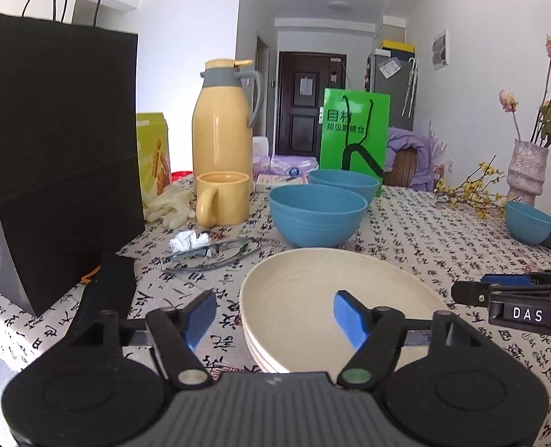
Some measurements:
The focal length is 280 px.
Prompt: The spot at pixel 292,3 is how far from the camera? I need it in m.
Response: about 3.16 m

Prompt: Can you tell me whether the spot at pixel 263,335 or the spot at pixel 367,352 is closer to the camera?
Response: the spot at pixel 367,352

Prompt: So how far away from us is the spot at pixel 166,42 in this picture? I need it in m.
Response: about 2.53 m

